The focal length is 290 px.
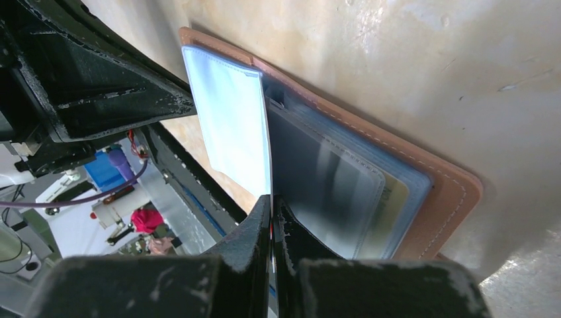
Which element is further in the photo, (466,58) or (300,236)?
(300,236)

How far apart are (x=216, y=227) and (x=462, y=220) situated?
308 millimetres

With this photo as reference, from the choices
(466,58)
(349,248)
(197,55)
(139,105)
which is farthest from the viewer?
(139,105)

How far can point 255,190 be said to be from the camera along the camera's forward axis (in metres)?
0.18

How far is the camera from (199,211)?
381 millimetres

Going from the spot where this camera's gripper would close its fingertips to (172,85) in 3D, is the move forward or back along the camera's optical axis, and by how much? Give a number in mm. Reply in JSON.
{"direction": "forward", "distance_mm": 29}

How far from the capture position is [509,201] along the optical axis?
7.4cm

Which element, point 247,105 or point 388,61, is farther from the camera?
point 247,105

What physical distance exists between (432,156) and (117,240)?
3217 millimetres

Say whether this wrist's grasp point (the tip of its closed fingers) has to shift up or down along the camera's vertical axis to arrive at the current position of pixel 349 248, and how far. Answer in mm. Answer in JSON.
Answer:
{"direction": "down", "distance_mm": 18}

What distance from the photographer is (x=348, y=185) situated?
0.345ft

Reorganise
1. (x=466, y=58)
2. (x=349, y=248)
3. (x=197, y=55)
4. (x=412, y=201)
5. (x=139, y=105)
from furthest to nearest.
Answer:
1. (x=139, y=105)
2. (x=197, y=55)
3. (x=349, y=248)
4. (x=412, y=201)
5. (x=466, y=58)

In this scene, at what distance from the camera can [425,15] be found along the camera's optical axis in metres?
0.07

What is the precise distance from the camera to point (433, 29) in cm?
6.8

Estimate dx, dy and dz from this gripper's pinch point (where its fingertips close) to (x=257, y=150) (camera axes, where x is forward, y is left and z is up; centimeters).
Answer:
(0.6, 0.9, 2.6)

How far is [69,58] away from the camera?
0.15 meters

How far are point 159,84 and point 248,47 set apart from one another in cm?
7.5

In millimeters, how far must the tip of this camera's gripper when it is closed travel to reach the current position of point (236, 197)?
108

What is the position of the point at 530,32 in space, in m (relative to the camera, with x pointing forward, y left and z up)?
(0.056, -0.049, 0.025)

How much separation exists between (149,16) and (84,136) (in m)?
0.10

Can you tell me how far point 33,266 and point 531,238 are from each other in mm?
1018

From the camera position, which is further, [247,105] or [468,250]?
[247,105]

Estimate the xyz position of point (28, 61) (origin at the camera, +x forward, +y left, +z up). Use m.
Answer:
(0.142, 0.127, 0.050)

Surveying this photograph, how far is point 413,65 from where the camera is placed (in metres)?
0.08

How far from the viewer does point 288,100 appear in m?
0.12

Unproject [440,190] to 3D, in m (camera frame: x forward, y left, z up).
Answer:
(0.086, -0.048, -0.009)

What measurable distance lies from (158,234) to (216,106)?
3.42 m
